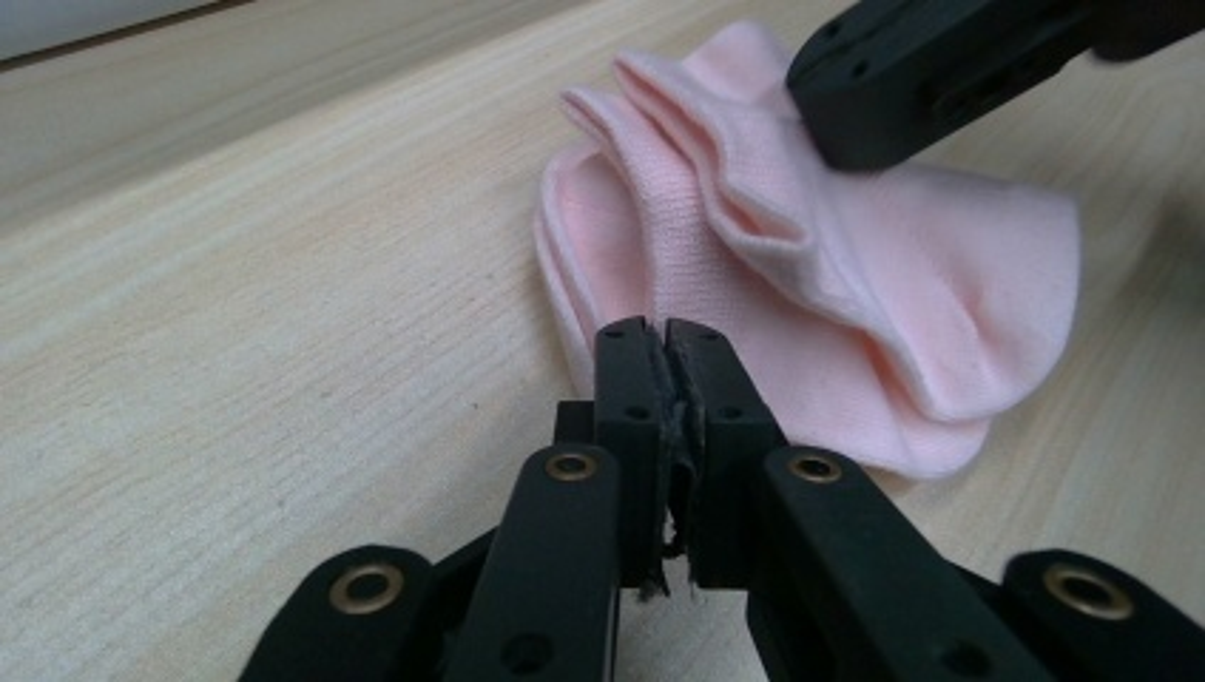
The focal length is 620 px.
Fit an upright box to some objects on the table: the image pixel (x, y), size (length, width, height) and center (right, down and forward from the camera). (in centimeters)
- pink cloth: [882, 319]; [9.8, 7.0, 3.8]; [3.4, -1.5, 11.7] cm

